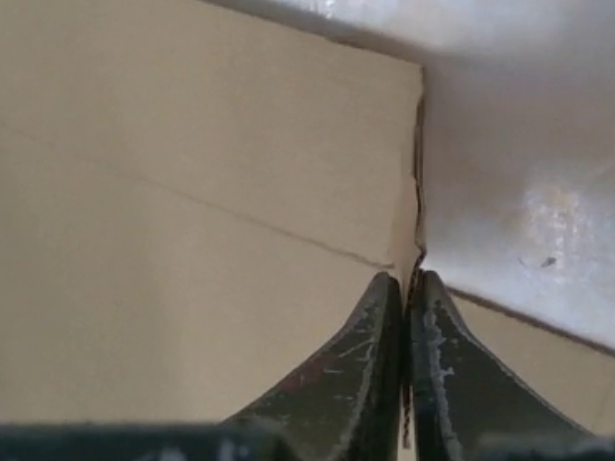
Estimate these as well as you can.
(1) Which of these is closer to the viewer: pixel [303, 116] or pixel [229, 323]?
Solution: Pixel [303, 116]
(2) I'm trying to tell which is farther from the camera, pixel [157, 369] or pixel [400, 248].
Solution: Pixel [157, 369]
(3) How far is pixel [395, 293] from where the picture was taken?
Solution: About 12.9 centimetres
(4) Could you estimate how far pixel [258, 339] is from the camera?
Solution: About 23.1 centimetres
(5) In this picture, how far from the camera is pixel [198, 410]?
Solution: About 26.4 centimetres
(6) Based on this photo, what's the distance between pixel [198, 410] and pixel [400, 248]?
Solution: About 11.4 centimetres
